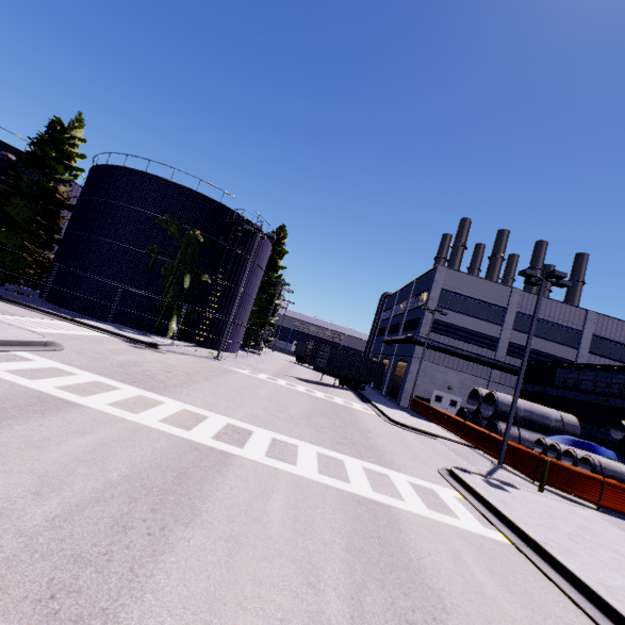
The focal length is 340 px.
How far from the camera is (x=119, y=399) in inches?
363

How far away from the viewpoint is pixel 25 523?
387cm

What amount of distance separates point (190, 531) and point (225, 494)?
132 cm

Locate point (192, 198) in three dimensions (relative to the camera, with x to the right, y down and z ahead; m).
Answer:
(-9.85, -9.31, 27.75)

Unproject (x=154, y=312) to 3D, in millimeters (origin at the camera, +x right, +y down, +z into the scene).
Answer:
(-12486, 12, 26866)

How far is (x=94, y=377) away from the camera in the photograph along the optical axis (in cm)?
1058

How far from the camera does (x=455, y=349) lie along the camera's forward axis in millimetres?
33671

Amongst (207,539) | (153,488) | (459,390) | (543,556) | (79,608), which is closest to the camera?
(79,608)

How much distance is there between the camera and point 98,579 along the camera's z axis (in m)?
3.44

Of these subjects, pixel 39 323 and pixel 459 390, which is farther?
pixel 459 390

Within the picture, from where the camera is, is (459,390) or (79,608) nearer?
(79,608)

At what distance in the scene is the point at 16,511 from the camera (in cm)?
400

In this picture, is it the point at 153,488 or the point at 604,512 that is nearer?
the point at 153,488

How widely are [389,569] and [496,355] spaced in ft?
113

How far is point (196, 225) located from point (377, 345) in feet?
119

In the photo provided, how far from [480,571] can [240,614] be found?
4.78 m

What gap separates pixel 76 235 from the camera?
90.6ft

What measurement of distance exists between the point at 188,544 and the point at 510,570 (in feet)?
20.0

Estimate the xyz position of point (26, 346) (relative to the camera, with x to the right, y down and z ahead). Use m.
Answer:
(-9.67, 1.16, 11.41)

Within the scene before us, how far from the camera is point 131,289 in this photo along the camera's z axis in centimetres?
2634

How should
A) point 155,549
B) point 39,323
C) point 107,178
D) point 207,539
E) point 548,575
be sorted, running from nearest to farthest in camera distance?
point 155,549
point 207,539
point 548,575
point 39,323
point 107,178

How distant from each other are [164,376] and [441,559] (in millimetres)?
11606

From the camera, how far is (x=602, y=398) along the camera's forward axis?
23161mm
